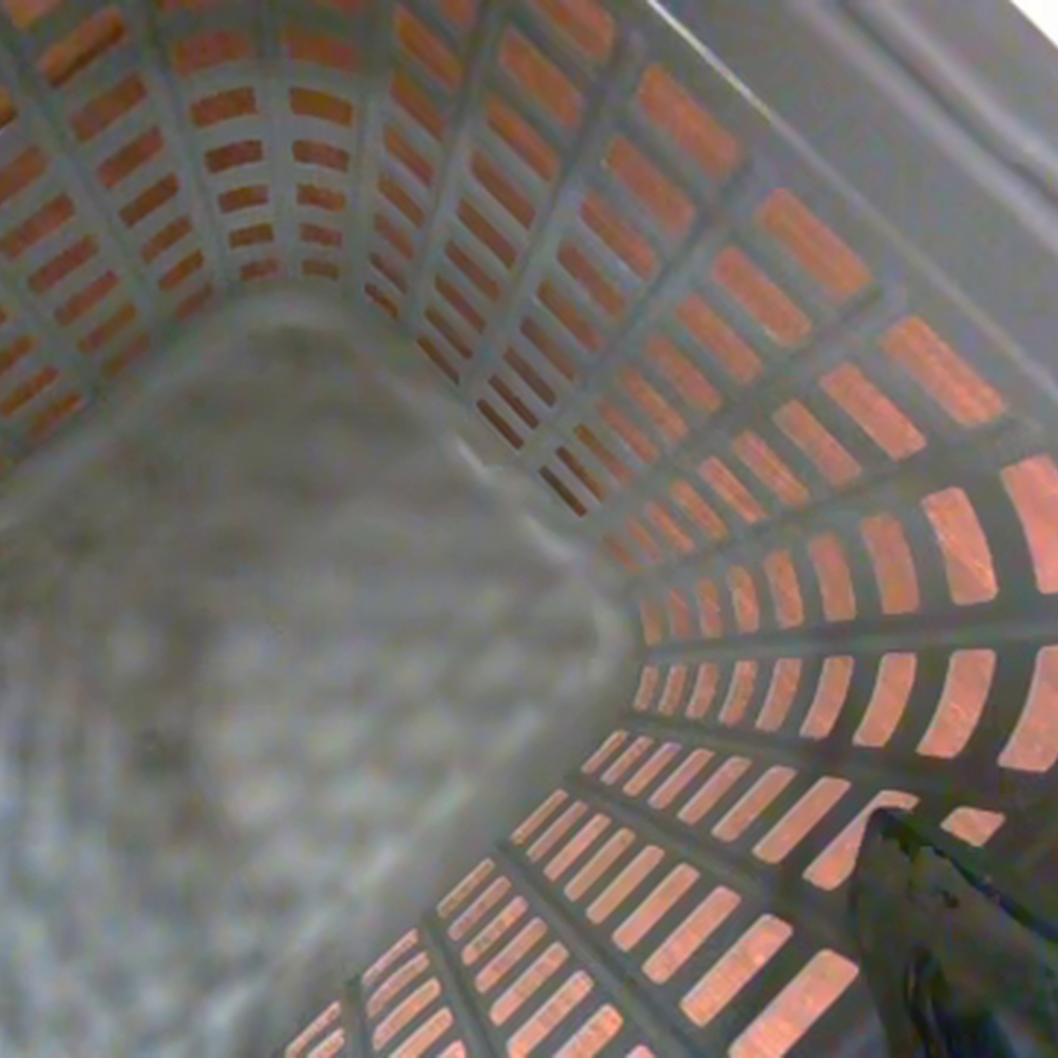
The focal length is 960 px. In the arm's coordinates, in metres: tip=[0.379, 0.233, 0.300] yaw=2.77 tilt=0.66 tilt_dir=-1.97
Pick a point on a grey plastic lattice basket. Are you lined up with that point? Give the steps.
Grey plastic lattice basket: at (559, 321)
Going straight down, the gripper lands at: (367, 764)
Gap right in the image ≈ 0.054 m
Gap up in the image ≈ 0.135 m
Image right, in the arm's axes = (cos(yaw), sin(yaw)) = (cos(2.77), sin(2.77)) = (-0.932, 0.363)
Image up, in the arm's axes = (-sin(yaw), cos(yaw)) = (-0.363, -0.932)
Move = gap right × image right + gap up × image up = 0.054 × (-0.932, 0.363) + 0.135 × (-0.363, -0.932) = (-0.099, -0.106) m
New position = tip + move = (0.379, 0.233) + (-0.099, -0.106) = (0.280, 0.127) m
Length of the move = √((-0.099)² + (-0.106)²) = 0.145 m
Lined up (within 0.02 m)? 0.145 ≥ 0.02, so no
